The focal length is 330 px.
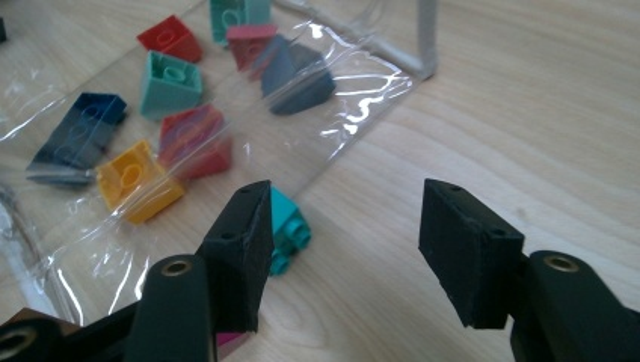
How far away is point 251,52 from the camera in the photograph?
7.78 inches

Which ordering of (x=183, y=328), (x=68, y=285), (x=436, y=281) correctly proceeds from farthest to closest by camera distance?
(x=68, y=285) > (x=436, y=281) > (x=183, y=328)

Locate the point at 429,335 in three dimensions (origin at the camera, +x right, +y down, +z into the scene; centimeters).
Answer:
(4.7, 6.6, 13.8)

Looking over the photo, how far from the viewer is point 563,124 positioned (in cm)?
17.1

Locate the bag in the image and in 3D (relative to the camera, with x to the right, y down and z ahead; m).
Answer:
[332,128], at (0.008, -0.031, 0.193)

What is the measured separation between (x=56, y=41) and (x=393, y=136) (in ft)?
0.985

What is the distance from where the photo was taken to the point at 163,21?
0.228m

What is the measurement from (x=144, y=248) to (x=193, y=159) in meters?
0.056

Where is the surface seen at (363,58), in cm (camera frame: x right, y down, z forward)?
(2.8, -8.0, 21.4)

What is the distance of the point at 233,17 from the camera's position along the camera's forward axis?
21.6 centimetres

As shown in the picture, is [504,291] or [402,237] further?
[402,237]

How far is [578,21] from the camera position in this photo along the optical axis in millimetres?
199

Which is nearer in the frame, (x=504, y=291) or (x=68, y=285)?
(x=504, y=291)

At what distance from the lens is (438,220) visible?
92 mm

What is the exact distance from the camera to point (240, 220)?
0.078 m

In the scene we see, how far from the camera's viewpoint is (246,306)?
0.073m

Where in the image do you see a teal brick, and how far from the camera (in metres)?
(289, 227), 0.141 metres

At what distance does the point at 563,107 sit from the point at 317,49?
0.494 ft

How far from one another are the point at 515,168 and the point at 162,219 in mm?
191
